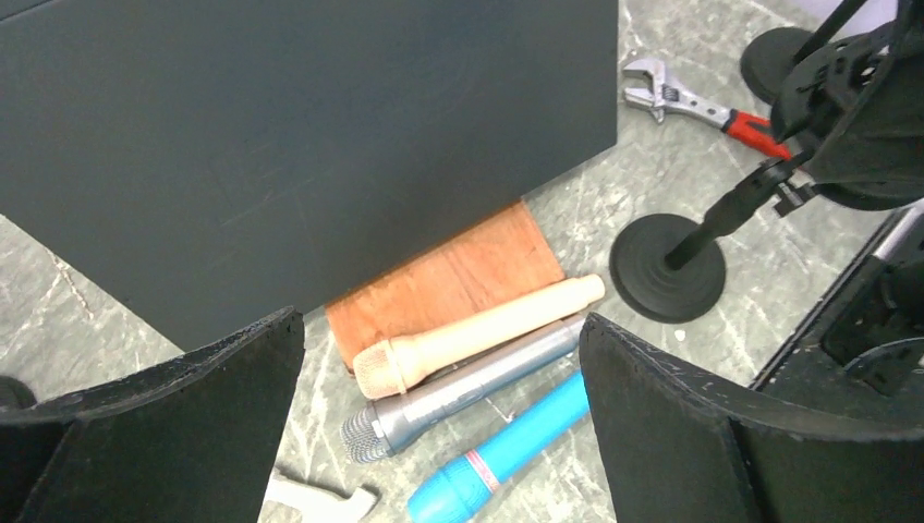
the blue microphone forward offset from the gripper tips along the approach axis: 1 centimetre.
